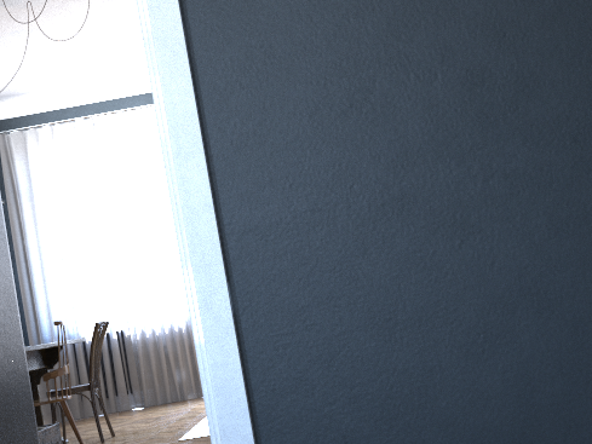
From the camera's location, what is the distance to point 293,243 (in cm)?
249

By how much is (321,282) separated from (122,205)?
781cm

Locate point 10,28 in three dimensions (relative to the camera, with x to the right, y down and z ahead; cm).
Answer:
(-205, -139, 774)

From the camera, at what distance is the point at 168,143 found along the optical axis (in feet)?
8.22

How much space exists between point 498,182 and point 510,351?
39 cm

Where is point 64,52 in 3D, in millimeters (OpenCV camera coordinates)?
(-1851, -1357, 8622)

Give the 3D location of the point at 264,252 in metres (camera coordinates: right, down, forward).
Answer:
(-0.07, 0.07, 2.49)

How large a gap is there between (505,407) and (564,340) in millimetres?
204

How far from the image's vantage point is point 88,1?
7.02 meters

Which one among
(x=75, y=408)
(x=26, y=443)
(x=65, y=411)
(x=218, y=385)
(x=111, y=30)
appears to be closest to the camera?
(x=218, y=385)

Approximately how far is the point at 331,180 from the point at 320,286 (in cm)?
25

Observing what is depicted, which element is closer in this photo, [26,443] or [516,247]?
[516,247]

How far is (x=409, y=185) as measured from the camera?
2.49 metres

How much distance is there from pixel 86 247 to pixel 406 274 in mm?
7942

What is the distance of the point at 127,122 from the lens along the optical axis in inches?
400

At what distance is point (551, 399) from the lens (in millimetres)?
2438

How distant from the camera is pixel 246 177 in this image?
8.23 feet

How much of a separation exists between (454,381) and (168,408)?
7158 mm

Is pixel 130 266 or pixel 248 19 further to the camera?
pixel 130 266

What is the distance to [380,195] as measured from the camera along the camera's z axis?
8.17 ft

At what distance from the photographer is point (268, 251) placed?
249 centimetres

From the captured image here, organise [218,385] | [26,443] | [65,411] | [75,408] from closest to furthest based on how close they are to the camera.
[218,385]
[26,443]
[65,411]
[75,408]
